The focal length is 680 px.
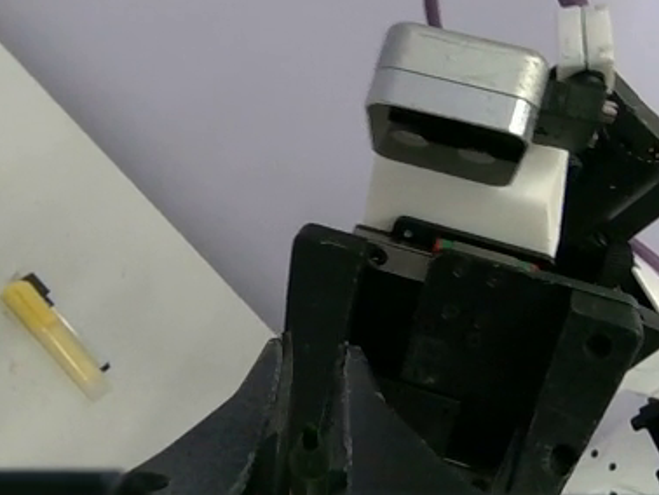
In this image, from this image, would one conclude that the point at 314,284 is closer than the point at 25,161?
Yes

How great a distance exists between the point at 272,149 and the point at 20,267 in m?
0.31

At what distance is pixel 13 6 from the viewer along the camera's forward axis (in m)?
0.78

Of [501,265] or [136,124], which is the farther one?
[136,124]

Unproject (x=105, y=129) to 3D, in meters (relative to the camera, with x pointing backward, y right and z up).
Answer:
(-0.820, -0.265, 0.139)

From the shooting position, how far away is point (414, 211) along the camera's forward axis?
8.40 inches

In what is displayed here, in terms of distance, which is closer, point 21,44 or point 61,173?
point 61,173

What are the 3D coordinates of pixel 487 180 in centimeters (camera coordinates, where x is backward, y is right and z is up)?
(-19.9, 4.6, 1.9)

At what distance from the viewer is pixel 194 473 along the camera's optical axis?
7.7 cm

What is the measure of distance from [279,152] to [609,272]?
55.3cm

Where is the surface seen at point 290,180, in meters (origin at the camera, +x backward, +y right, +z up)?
(-0.798, -0.045, 0.077)

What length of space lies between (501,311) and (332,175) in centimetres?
59.8

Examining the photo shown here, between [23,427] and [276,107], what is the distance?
42.5 cm

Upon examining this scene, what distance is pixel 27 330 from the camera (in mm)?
559

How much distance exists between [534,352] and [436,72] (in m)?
0.09

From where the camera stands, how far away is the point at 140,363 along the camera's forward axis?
63.4cm

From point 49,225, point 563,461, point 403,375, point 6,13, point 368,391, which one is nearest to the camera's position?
point 368,391

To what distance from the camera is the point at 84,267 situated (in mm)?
651

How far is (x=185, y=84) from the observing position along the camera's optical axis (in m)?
0.78

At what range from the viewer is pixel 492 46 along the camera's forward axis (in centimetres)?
17.0

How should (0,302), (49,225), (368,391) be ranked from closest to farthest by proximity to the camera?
(368,391), (0,302), (49,225)

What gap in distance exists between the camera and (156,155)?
820mm

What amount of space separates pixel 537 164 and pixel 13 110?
64.2 cm
